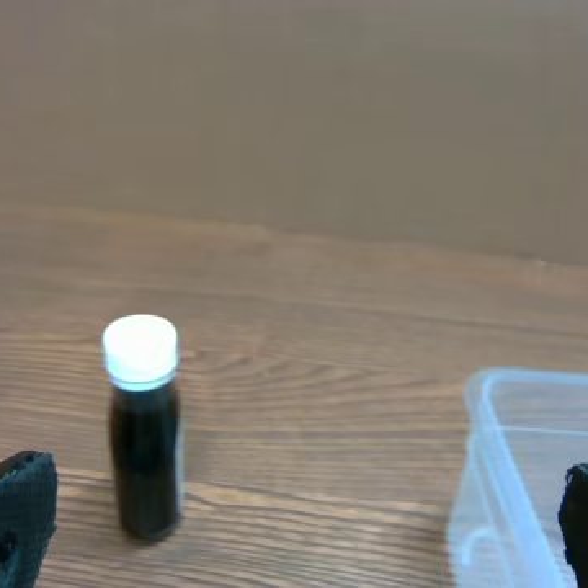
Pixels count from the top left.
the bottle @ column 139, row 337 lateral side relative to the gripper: left
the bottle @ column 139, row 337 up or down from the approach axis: down
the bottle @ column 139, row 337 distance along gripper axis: 12.5 centimeters
